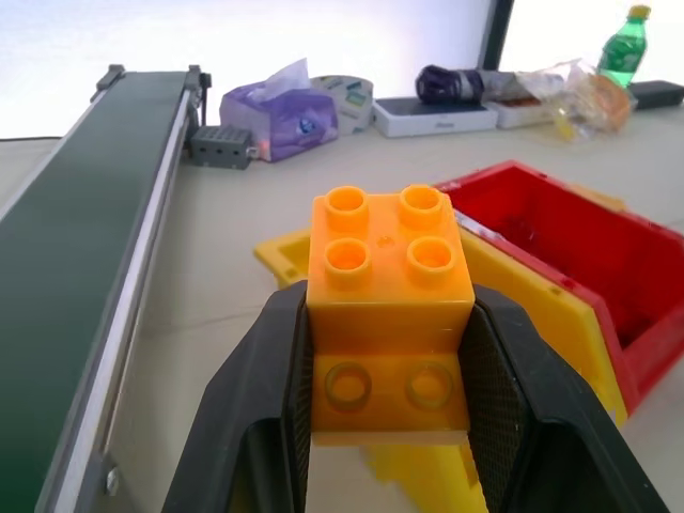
Prompt: How far back from the lens is the spot at pixel (661, 228)? In inches, please. Round it. Answer in JSON.
Response: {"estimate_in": 11}

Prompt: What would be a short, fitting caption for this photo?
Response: Robot gripper at work beside a conveyor belt

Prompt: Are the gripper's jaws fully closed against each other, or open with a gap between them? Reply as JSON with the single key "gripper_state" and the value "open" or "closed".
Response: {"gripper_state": "open"}

Prompt: Depth to the yellow-orange block at (390, 266), please. In inches, please. Round it. Answer in JSON.
Response: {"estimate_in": 3}

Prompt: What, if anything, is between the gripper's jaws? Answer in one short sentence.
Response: The gripper is holding an orange toy building block with round studs.

